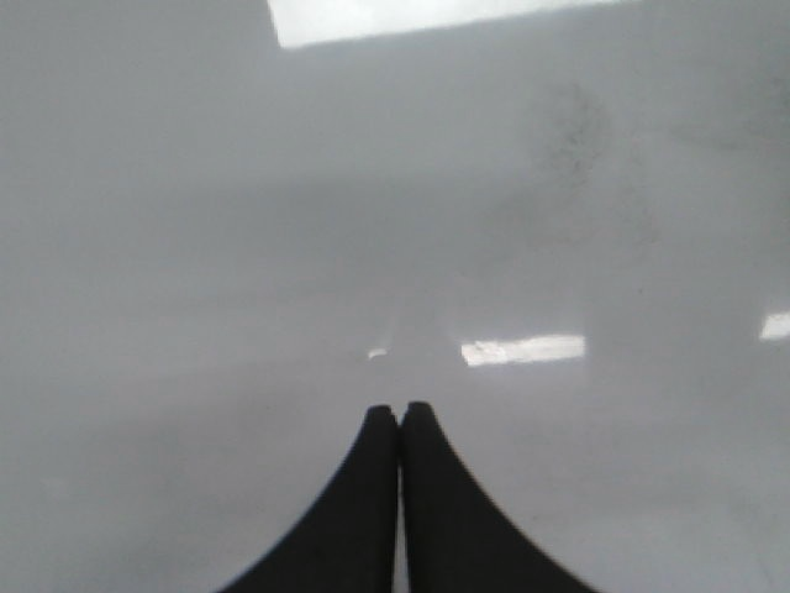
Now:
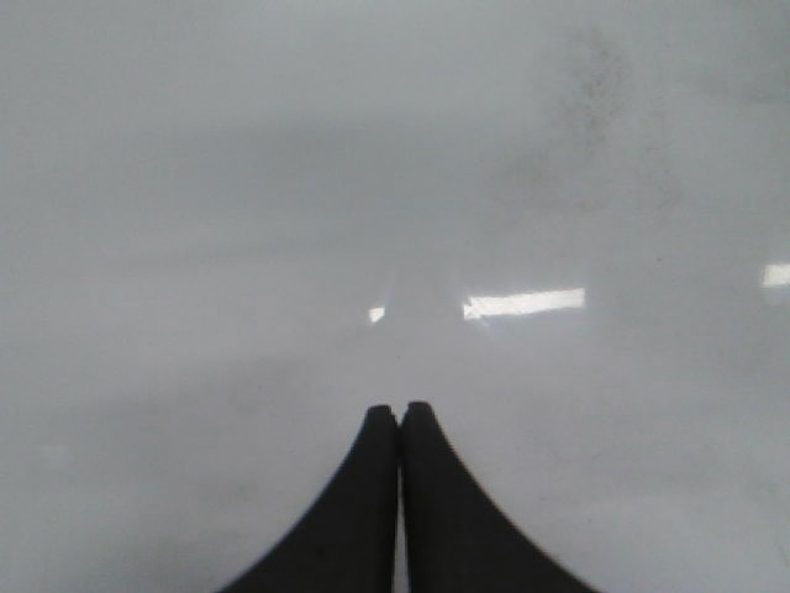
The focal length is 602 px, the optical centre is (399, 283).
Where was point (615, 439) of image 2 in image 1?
[606, 465]
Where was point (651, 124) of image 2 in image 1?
[630, 168]
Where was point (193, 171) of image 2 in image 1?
[208, 212]
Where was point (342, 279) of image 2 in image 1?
[346, 313]
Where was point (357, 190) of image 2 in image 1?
[360, 230]
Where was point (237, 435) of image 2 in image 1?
[244, 463]
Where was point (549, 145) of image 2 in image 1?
[537, 188]
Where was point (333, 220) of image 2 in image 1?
[338, 257]
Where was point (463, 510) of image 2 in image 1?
on the gripper
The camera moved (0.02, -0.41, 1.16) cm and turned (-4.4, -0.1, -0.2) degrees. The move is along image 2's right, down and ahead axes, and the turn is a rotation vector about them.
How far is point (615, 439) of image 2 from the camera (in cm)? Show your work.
Match in image 1: (606, 465)
Lens distortion: small
With the camera's turn undone = (606, 465) rotated by (4.4, 0.1, 0.2) degrees = (602, 416)
Parallax in y = 416 - 439 = -23 px
Pixels from centre = 416 - 283 = 133 px
Depth = (focal length * move down - pixels from centre * move ahead) / parallax = (602 * (-0.41) - 133 * 1.16) / (-23) = (-246.82 - 154.28) / (-23) = -401.1 / (-23) = 17.4 cm
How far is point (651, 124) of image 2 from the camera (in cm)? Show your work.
Match in image 1: (630, 168)
Lens distortion: small
With the camera's turn undone = (630, 168) rotated by (4.4, 0.1, 0.2) degrees = (636, 120)
Parallax in x = 636 - 651 = -15 px
Pixels from centre = 636 - 399 = 237 px
Depth = (focal length * move right - pixels from centre * move ahead) / parallax = (602 * 0.02 - 237 * 1.16) / (-15) = (12.04 - 274.92) / (-15) = -262.88 / (-15) = 17.5 cm
